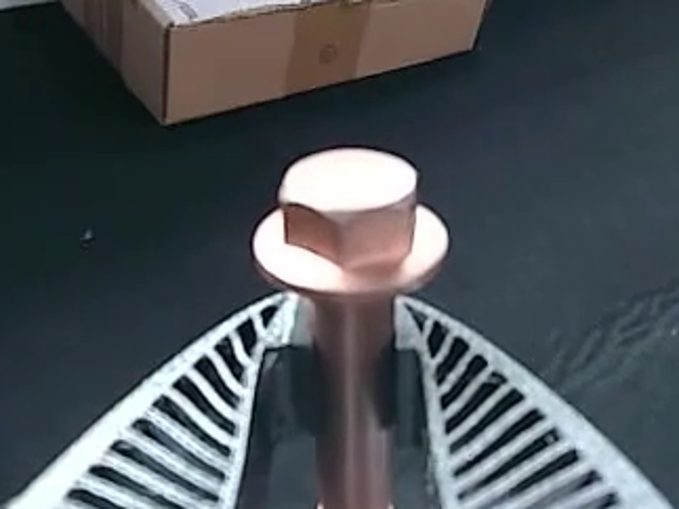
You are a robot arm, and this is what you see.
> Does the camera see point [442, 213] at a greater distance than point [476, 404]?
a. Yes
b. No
a
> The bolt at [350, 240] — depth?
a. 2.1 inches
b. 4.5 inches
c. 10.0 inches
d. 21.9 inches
b
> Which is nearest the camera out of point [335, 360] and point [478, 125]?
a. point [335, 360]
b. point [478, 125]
a
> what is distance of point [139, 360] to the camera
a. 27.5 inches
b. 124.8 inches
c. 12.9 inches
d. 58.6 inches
c
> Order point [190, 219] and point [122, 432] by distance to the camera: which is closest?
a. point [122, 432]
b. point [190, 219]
a
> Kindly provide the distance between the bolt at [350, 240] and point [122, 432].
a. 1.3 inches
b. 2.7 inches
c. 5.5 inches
a
